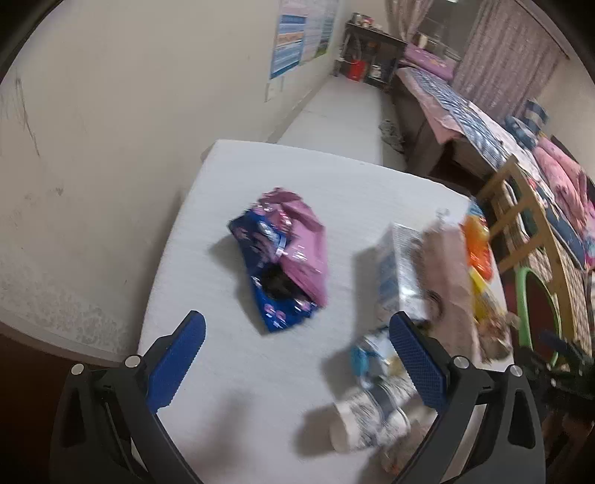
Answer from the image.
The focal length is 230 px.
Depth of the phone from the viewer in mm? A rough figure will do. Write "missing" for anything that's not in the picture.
missing

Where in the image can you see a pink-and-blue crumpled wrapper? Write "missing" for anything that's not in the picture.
(x=283, y=257)

